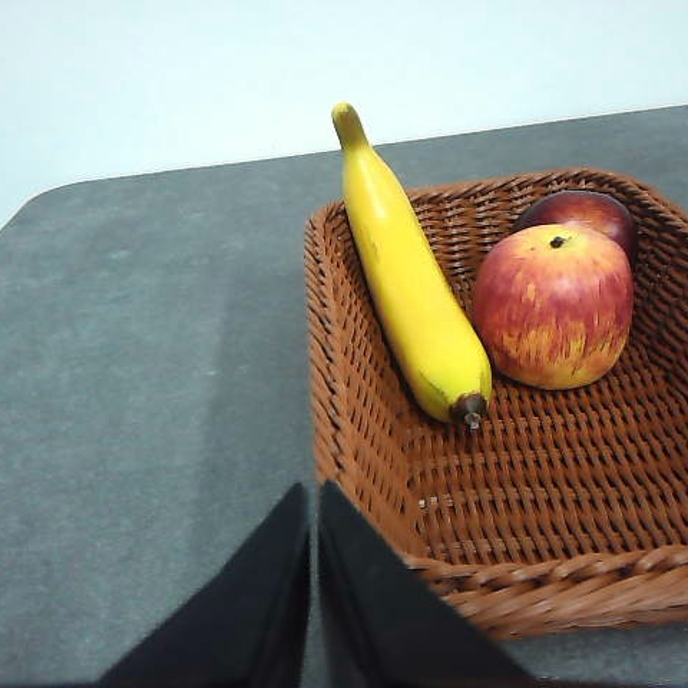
Prompt: Which is the more distant of the darker red fruit and the wicker basket?
Response: The darker red fruit is deeper.

Prompt: Set the gripper width for the yellow banana: how wide is it in centimeters?
Response: 3.8 centimetres

Prompt: What is the distance between the camera and the red-orange apple in centimeters?
Response: I'd estimate 27.7 centimetres.

